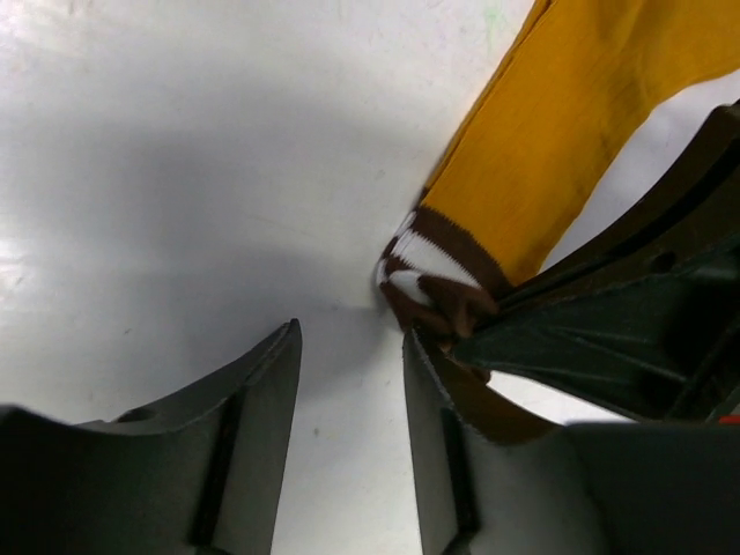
What distance is the spot at pixel 548,175 from the camera at (cm)?
~19.3 cm
The spot at pixel 427,362 and the spot at pixel 559,16: which one is nearer to the camera?
The spot at pixel 427,362
Depth to the spot at pixel 141,323, please. Report lengths in cm.
~12.6 cm
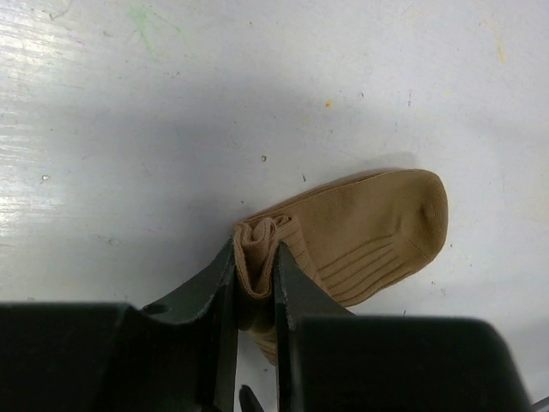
What distance is the spot at pixel 458,51 from the camera at (cm)?
~20.0 cm
The spot at pixel 168,145 and the spot at pixel 310,361: which one is nearer to the camera?
The spot at pixel 310,361
Depth to the spot at pixel 439,182, please. Report lengths in cm.
~20.1 cm
